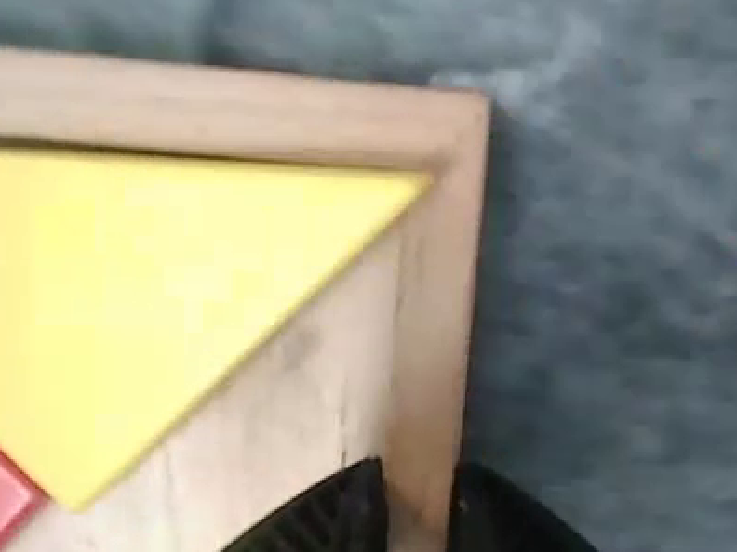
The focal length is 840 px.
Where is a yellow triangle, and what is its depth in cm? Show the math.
Position in the image: (99, 274)
Edges: (125, 472), (143, 155)
Apparent size = √((143 − 125)² + (472 − 155)²) = 318 px
Real size ≈ 4.4 cm
Distance = focal length × real size ÷ apparent size = 840 × 4.4 ÷ 318 = 11.6 cm
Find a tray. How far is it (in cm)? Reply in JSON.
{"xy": [432, 281], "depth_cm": 11.2}
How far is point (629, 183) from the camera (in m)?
0.115
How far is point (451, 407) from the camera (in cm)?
11.7
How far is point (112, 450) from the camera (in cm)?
11.8
